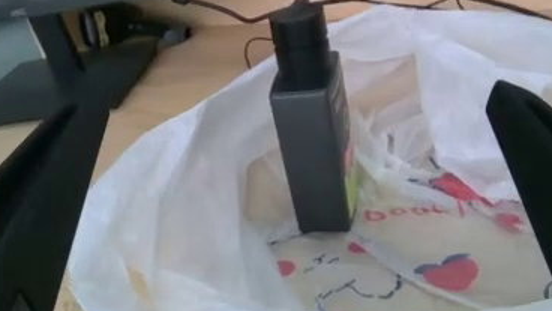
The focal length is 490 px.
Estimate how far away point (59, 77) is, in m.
0.654
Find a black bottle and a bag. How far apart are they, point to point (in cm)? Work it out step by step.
Black bottle: at (308, 96), depth ≈ 26.2 cm
Bag: at (204, 284), depth ≈ 27.1 cm
Gap across the image ≈ 11.7 cm
Depth gap = 27.1 − 26.2 = 0.9 cm
Straight-line distance = √(gap across the image² + depth gap²) = √(11.7² + 0.9²) = 11.7 cm
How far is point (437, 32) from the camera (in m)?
0.352
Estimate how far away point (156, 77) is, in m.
0.612
